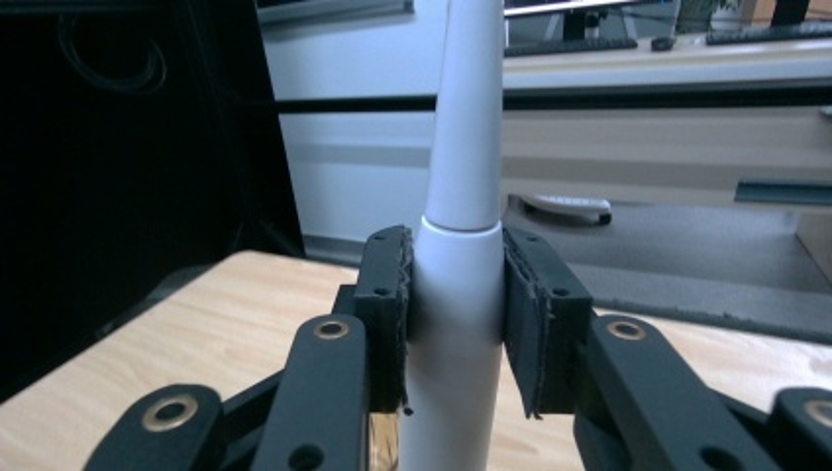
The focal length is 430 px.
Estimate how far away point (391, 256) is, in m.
0.091
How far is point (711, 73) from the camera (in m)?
0.946
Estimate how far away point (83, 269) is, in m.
1.051
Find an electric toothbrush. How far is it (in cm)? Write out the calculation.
Position in the image: (454, 336)
Edges: (419, 232), (501, 239)
Apparent size = sqrt((501 - 419)^2 + (239 - 232)^2) = 82 px
Physical size ≈ 1.7 cm
Distance = focal length * physical size / apparent size = 430 * 1.7 / 82 = 8.9 cm
